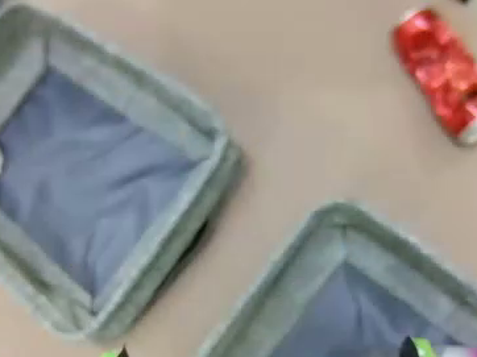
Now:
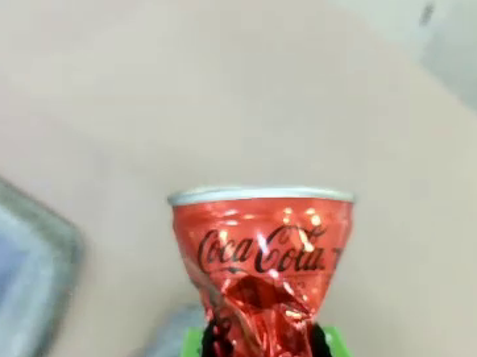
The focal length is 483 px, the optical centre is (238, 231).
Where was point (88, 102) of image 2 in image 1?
[256, 56]
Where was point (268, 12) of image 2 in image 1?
[396, 0]
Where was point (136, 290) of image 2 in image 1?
[284, 203]
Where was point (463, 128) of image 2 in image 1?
out of view
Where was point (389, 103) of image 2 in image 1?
out of view
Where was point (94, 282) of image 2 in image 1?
[248, 194]
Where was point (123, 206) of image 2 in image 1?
[279, 133]
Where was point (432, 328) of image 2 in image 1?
out of view
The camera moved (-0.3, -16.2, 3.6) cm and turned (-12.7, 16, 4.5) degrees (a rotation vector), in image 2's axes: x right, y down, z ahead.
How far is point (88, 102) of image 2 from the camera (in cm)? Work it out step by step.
Match in image 1: (256, 56)
Lens distortion: too large to triangulate
Depth by eye ≈ 35.3 cm
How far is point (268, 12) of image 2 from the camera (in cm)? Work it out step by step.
Match in image 1: (396, 0)
Lens distortion: too large to triangulate
Depth by eye ≈ 36.6 cm
